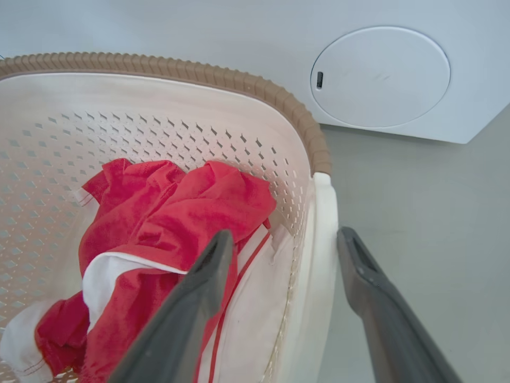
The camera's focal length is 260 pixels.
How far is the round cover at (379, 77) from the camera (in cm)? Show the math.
True size ≈ 10.0 cm
Edges: (312, 77), (450, 77)
Size in pixels = 450 − 312 = 138 px
Distance = focal length × true size ÷ size in pixels = 260 × 10.0 ÷ 138 = 18.8 cm
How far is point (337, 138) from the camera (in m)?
0.28
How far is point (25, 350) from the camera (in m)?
0.16
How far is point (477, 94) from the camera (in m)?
0.20
